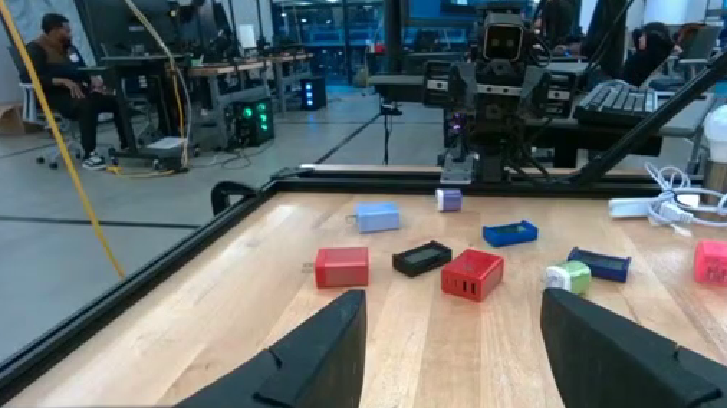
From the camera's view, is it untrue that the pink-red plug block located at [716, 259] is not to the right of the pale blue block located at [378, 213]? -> yes
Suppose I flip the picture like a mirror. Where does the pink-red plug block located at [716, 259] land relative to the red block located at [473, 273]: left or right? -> left
